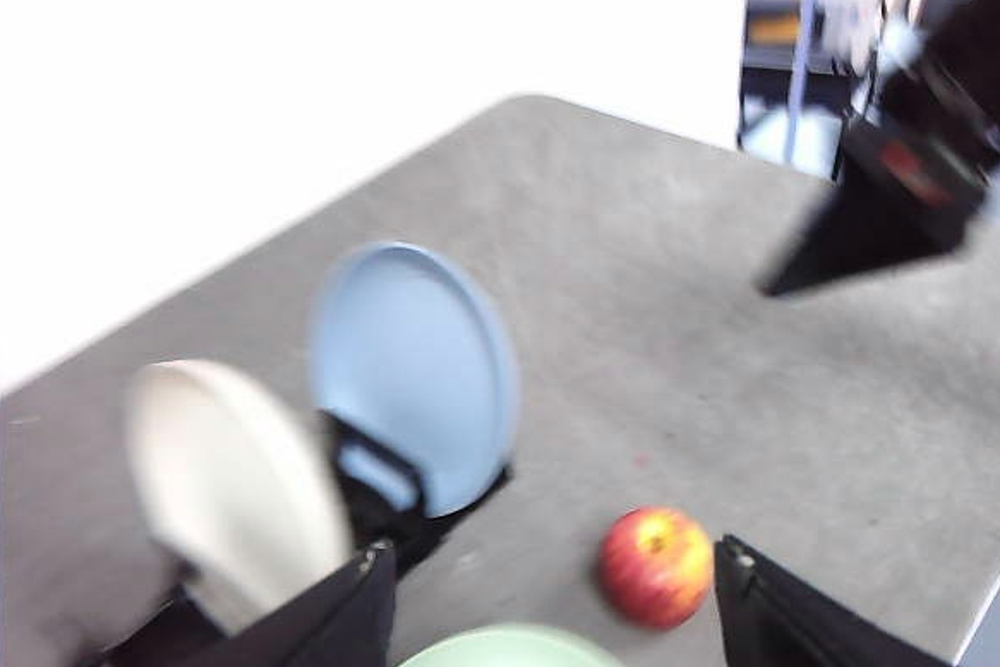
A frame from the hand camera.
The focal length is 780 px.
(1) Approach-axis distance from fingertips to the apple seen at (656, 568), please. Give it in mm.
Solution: 303 millimetres ahead.
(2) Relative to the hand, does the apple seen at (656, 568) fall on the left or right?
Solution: I'd say right.
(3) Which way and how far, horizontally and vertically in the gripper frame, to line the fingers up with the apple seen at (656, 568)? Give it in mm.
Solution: It's 62 millimetres right and 191 millimetres down in the gripper's frame.
